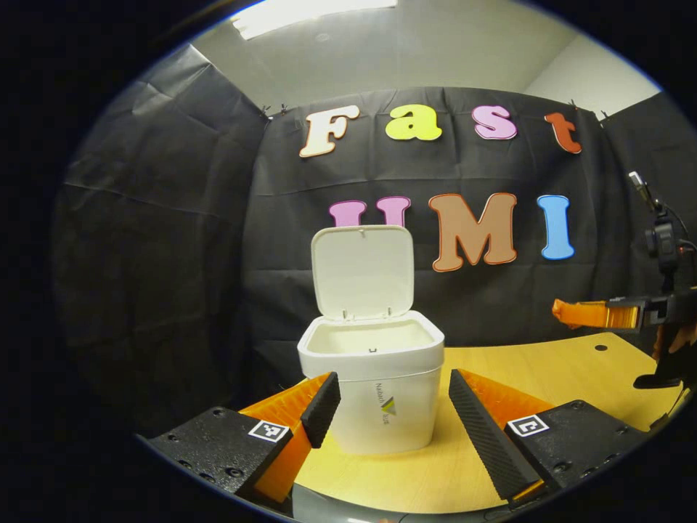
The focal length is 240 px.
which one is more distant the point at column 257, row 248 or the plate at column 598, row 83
no plate visible
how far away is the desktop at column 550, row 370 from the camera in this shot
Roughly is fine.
roughly 0.38 m
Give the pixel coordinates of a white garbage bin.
column 377, row 384
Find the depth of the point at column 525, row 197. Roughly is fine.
roughly 0.61 m
